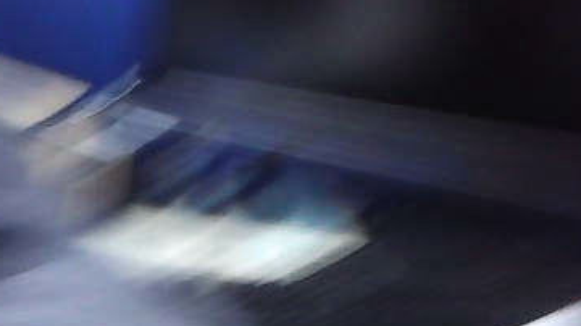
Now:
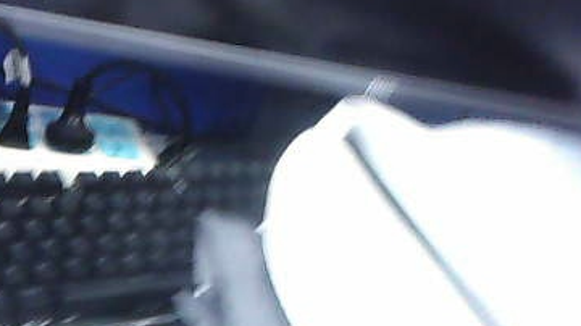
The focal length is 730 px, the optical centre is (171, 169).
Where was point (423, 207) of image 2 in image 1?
out of view
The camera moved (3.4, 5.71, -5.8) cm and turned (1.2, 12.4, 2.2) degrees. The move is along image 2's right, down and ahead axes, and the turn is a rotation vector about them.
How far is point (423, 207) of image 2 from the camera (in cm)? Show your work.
Match in image 1: out of view, so can't triangulate
Depth by eye ≈ 36.6 cm
